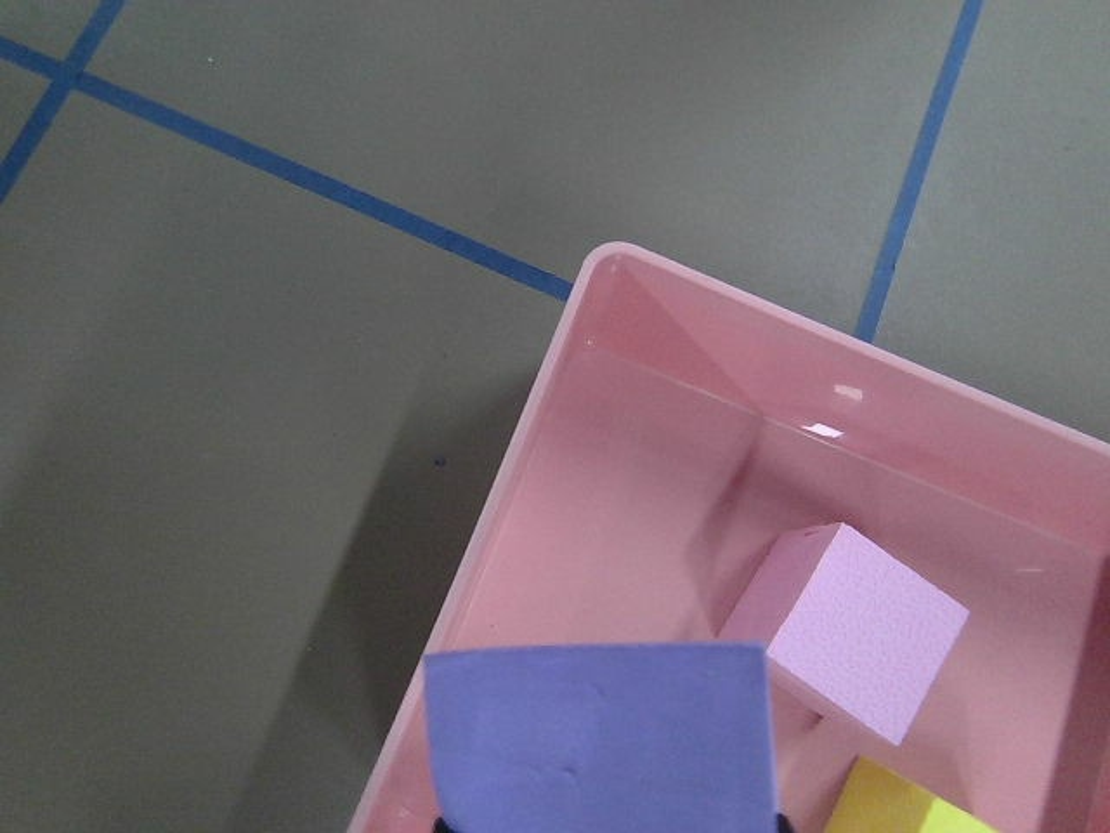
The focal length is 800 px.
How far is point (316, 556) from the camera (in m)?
0.36
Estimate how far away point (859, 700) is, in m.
0.30
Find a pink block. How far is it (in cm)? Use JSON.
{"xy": [857, 632], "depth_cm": 31.1}
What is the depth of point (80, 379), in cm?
36.2
